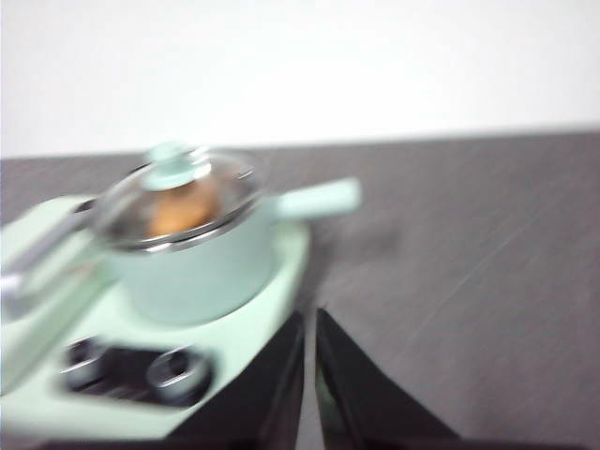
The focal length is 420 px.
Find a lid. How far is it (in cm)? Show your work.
Position in the image: (188, 191)
Endpoints: (93, 219), (256, 163)
Span in the image = √((256 − 93)² + (219 − 163)²) = 172 px
Real span ≈ 14.9 cm
Distance from the camera = focal length × real span / span in the image = 420 × 14.9 / 172 = 36.4 cm
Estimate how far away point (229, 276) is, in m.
0.353
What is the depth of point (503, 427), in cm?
31.2
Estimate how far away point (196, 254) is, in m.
0.327
